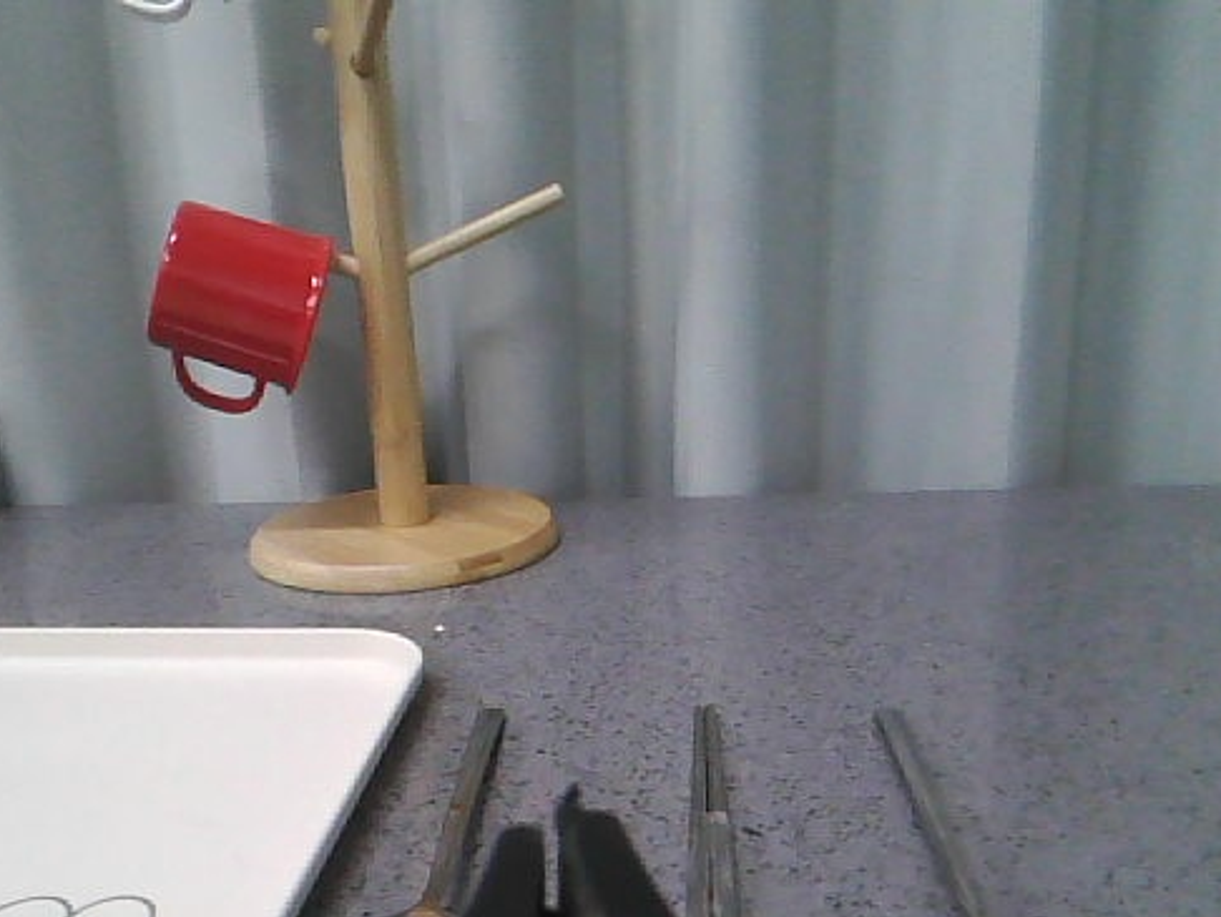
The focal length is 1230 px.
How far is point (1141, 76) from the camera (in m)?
0.597
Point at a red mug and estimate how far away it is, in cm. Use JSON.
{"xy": [239, 282], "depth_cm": 51.7}
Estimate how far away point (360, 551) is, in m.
0.561
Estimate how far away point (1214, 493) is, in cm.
62.6
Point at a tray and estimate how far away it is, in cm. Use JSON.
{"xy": [33, 865], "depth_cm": 33.9}
